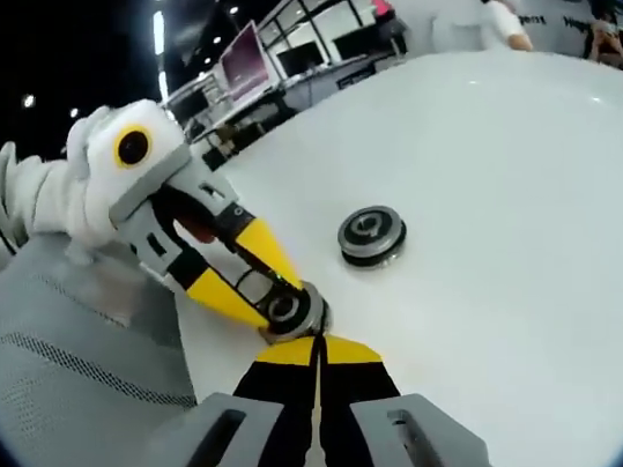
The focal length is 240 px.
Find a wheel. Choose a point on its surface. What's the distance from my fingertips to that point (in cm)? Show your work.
Where the fingertips would meet: pixel (323, 327), depth ≈ 12.5 cm
Wheel: pixel (372, 235), depth ≈ 14.2 cm
Forward = object depth - fingertip depth = 14.2 - 12.5 = 1.7 cm
Right of the fingertips ≈ 3.0 cm
Down from the fingertips ≈ -5.0 cm
Total distance = √(forward² + right² + down²) = √(1.7² + 3.0² + (-5.0)²) = 6.1 cm
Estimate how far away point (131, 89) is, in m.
2.717
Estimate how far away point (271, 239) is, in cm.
13.9
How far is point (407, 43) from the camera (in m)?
1.726
